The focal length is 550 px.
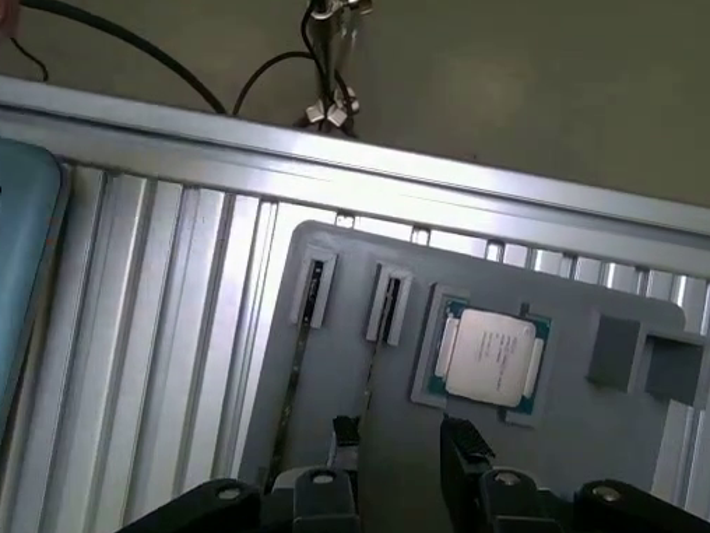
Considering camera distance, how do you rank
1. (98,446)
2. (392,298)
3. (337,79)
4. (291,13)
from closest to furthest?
(392,298), (98,446), (337,79), (291,13)

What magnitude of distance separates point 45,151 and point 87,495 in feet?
0.553

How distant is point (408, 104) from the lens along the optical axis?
3.784ft

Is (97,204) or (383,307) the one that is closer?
(383,307)

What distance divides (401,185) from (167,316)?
13.8 cm

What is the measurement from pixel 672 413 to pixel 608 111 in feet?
3.454

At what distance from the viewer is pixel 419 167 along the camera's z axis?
28.6cm

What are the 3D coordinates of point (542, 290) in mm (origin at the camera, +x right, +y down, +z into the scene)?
(96, 12, 278)

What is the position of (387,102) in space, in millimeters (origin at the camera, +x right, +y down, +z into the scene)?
(69, -342, 1151)

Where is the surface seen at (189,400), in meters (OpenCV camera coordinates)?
(-0.083, 0.068, 0.277)

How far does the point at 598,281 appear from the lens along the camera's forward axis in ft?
0.947

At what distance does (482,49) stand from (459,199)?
3.290ft

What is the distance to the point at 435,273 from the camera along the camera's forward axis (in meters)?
0.275

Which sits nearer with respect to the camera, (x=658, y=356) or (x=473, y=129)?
(x=658, y=356)

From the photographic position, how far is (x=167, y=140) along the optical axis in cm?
28.2

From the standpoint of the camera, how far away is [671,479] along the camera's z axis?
286 mm

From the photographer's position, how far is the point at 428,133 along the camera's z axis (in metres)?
1.154

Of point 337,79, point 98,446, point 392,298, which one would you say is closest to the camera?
point 392,298

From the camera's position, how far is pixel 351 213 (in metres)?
0.285

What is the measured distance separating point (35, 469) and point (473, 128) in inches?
41.48

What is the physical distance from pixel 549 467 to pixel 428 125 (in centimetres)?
96.6

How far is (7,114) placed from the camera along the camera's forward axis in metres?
0.278
